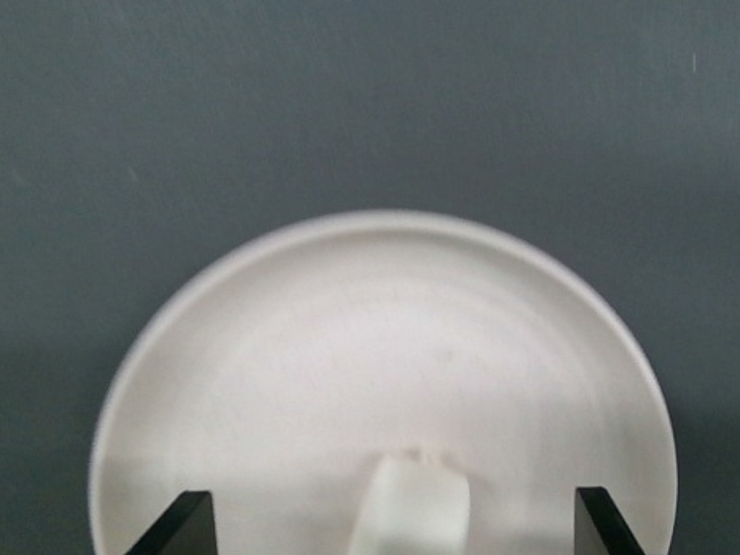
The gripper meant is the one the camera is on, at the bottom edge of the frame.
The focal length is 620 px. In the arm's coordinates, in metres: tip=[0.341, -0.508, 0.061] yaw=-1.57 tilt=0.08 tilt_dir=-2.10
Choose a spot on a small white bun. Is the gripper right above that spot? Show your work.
Small white bun: at (405, 549)
Where the gripper would land: (396, 437)
Offset right in the image ≈ 0.002 m
Offset up in the image ≈ -0.031 m
Image right, in the arm's axes = (cos(yaw), sin(yaw)) = (cos(-1.57), sin(-1.57)) = (0.001, -1.000)
Image up, in the arm's axes = (-sin(yaw), cos(yaw)) = (1.000, 0.001)
Move = offset right * image right + offset up * image up = 0.002 * (0.001, -1.000) + (-0.031) * (1.000, 0.001) = (-0.031, -0.002) m
New position = tip + move = (0.341, -0.508) + (-0.031, -0.002) = (0.310, -0.510) m
Distance to move = sqrt((-0.031)^2 + (-0.002)^2) = 0.031 m
Lined up (within 0.02 m)? 0.031 >= 0.02, so no
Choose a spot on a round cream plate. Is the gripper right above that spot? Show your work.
Round cream plate: at (322, 320)
Where the gripper would land: (396, 437)
Offset right in the image ≈ -0.026 m
Offset up in the image ≈ 0.045 m
Image right, in the arm's axes = (cos(yaw), sin(yaw)) = (cos(-1.57), sin(-1.57)) = (0.001, -1.000)
Image up, in the arm's axes = (-sin(yaw), cos(yaw)) = (1.000, 0.001)
Move = offset right * image right + offset up * image up = -0.026 * (0.001, -1.000) + 0.045 * (1.000, 0.001) = (0.045, 0.026) m
New position = tip + move = (0.341, -0.508) + (0.045, 0.026) = (0.386, -0.482) m
Distance to move = sqrt(0.045^2 + 0.026^2) = 0.052 m
Lined up (within 0.02 m)? 0.052 >= 0.02, so no
